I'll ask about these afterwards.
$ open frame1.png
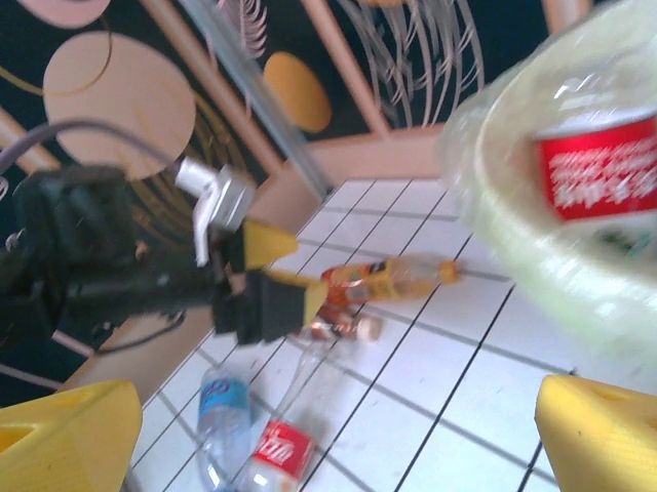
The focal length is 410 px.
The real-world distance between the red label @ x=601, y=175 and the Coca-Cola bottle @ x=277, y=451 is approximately 40.0 centimetres.
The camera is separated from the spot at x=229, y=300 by 31.9 centimetres.
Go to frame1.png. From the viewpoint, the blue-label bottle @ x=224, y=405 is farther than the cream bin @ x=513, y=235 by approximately 37.5 centimetres.
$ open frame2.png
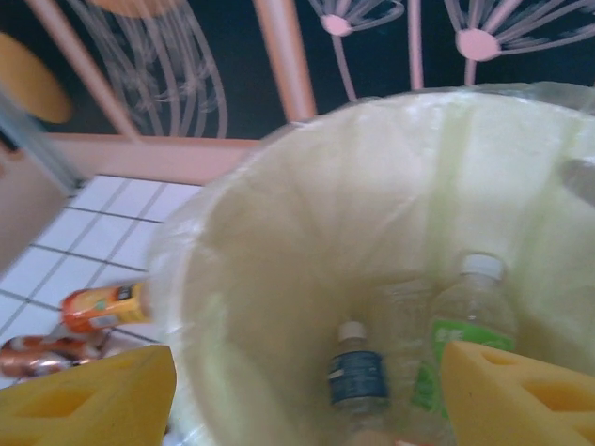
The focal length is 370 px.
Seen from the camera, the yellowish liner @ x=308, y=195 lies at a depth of 28.5 centimetres.
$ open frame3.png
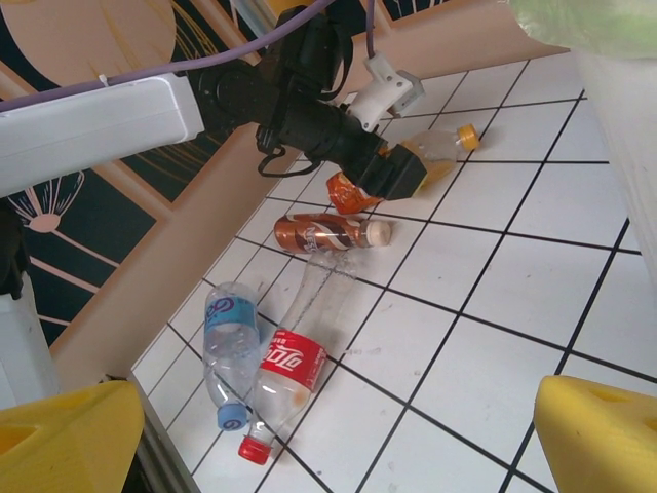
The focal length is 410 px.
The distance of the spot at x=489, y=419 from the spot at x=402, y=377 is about 8.9 centimetres.
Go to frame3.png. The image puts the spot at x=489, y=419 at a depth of 31.8 centimetres.
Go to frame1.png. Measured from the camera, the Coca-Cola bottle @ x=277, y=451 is 44.2 centimetres away.
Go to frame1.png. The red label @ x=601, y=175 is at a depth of 21.8 centimetres.
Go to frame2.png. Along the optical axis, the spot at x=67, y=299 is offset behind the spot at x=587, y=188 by 29.6 centimetres.
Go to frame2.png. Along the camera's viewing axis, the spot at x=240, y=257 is 24.5 centimetres out.
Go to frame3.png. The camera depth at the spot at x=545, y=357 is 32.1 centimetres.
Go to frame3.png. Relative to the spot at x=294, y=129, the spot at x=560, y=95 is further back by 9.1 centimetres.
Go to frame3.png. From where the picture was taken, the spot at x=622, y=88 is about 13.9 centimetres away.
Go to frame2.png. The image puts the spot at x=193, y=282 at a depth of 19.9 centimetres.
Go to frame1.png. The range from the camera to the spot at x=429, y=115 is 67.4 centimetres.
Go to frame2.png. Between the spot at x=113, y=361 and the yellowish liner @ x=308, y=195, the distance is 21.7 centimetres.
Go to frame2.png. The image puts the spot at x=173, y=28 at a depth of 47.9 centimetres.
